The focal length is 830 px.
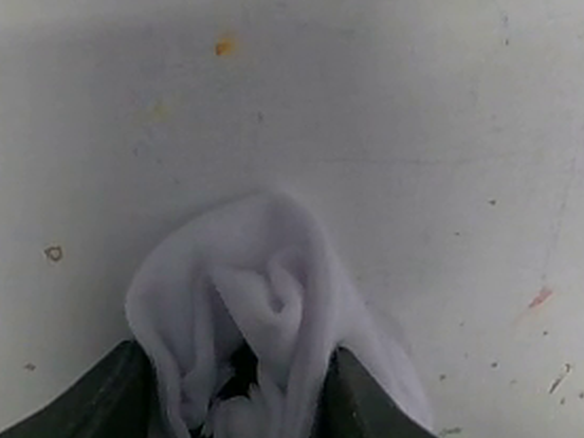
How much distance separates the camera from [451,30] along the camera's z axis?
5.50 inches

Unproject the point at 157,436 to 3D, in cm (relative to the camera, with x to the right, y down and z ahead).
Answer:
(-2.3, 3.7, 13.8)

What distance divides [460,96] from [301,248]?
0.038m

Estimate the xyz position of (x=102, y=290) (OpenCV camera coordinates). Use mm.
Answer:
(-32, 12, 140)

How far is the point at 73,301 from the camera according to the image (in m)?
0.139

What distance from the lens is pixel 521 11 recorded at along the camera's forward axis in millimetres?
143

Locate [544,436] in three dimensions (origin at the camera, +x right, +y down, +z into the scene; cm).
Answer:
(6.2, 5.3, 20.1)

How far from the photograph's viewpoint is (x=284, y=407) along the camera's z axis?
135 millimetres

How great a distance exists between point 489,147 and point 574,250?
0.036 m

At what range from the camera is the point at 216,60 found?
5.04 inches

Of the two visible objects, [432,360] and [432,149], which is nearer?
[432,149]

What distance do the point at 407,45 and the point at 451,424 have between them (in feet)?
0.300

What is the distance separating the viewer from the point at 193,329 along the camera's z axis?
14.1cm

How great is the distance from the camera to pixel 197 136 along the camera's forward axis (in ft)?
0.435

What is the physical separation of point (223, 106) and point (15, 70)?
0.032 m

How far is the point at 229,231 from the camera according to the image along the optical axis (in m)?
0.141

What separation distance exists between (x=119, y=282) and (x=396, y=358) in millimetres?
61

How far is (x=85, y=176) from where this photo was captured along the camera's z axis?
12.9cm

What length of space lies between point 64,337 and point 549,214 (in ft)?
0.317
